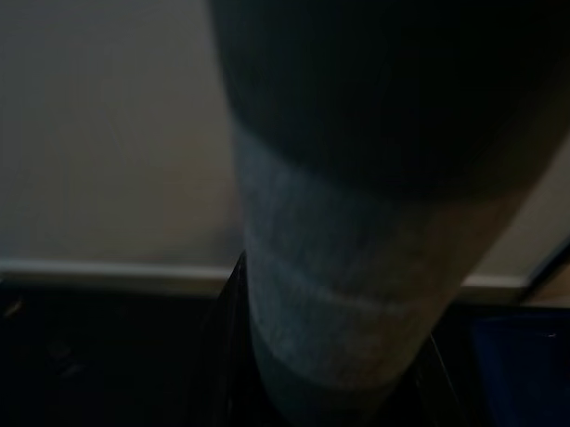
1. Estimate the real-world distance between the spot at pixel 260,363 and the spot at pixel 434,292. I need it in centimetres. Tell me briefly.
Roughly 3.3 cm in a straight line.
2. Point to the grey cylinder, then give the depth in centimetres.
356,268, 5.1 cm
